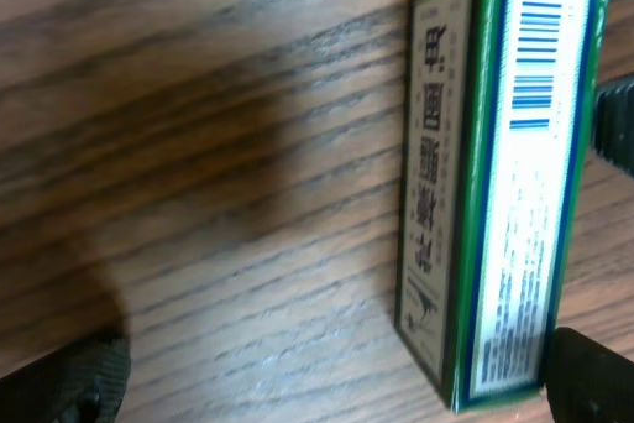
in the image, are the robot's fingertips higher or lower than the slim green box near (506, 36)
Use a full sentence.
The robot's fingertips are lower in the image.
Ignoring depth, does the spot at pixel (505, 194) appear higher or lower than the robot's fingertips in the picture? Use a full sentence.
In the picture, the spot at pixel (505, 194) appears higher than the robot's fingertips.
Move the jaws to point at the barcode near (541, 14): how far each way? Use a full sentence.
The end effector points straight at the barcode near (541, 14) after shifting 0.037 metres right and 0.072 metres up.
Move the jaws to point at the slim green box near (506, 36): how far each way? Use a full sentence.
The end effector points straight at the slim green box near (506, 36) after shifting 0.031 metres right and 0.068 metres up.
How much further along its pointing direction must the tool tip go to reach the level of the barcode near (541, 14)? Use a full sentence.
Depth-wise, along the approach, the barcode near (541, 14) lies in front of the fingers by 0.006 metres.
